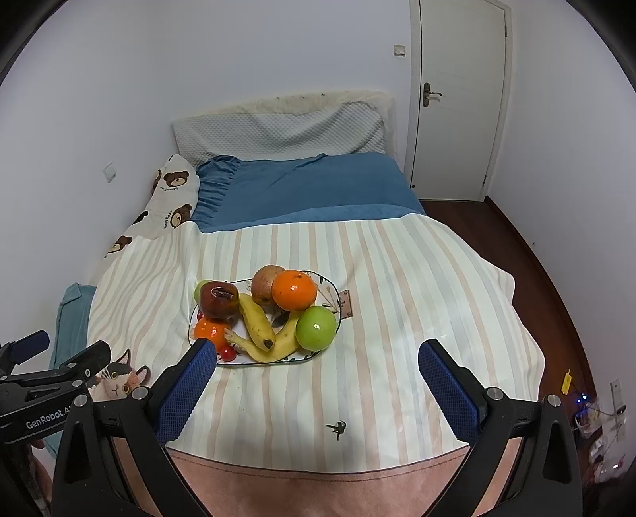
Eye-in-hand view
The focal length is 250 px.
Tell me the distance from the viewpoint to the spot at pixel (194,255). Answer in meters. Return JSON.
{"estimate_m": 0.450}
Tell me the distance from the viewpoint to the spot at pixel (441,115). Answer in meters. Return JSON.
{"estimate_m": 1.349}
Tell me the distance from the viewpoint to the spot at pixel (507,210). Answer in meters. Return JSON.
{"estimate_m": 1.593}
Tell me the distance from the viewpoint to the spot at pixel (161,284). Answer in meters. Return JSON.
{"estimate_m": 0.433}
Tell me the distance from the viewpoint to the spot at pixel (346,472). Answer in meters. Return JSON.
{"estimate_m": 0.211}
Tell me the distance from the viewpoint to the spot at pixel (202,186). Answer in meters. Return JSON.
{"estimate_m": 1.319}
